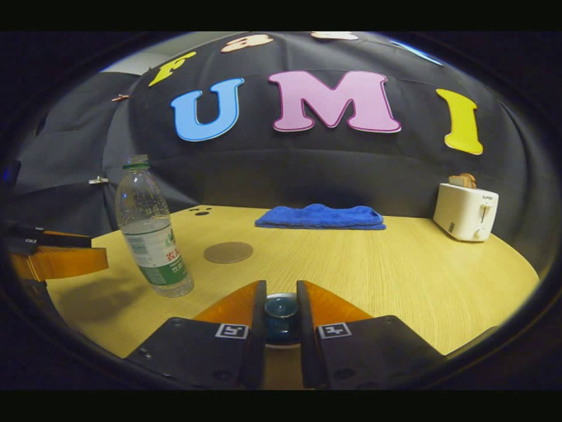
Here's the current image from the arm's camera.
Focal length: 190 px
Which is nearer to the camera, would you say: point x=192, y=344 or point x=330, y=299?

point x=192, y=344

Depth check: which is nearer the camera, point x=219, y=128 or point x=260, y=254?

point x=260, y=254

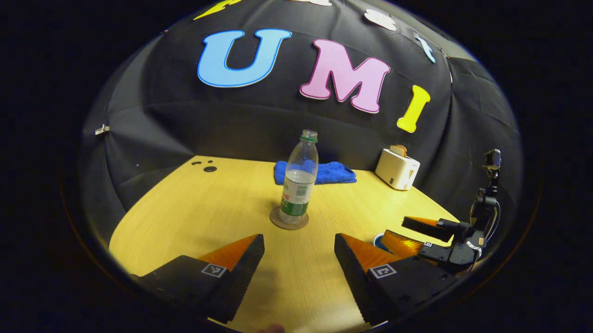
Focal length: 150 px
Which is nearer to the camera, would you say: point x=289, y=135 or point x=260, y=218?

point x=260, y=218

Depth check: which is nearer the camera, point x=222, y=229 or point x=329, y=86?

point x=222, y=229

